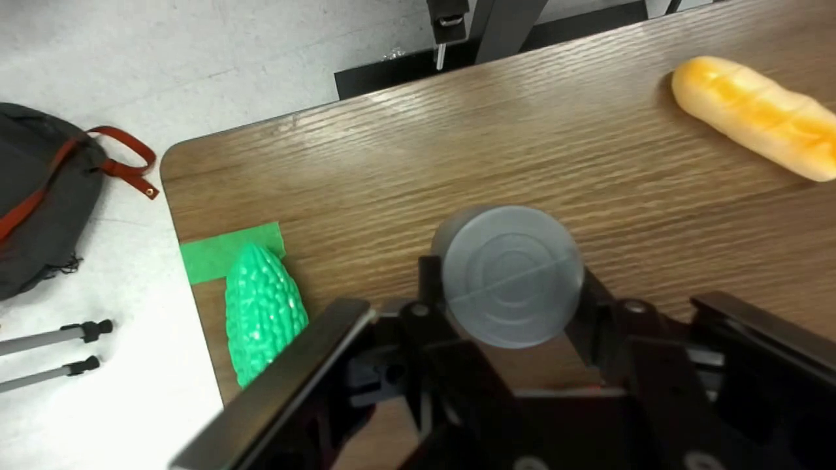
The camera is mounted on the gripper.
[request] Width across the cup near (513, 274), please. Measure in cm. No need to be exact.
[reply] 4 centimeters
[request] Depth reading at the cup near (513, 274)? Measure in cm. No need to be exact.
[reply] 15 centimeters
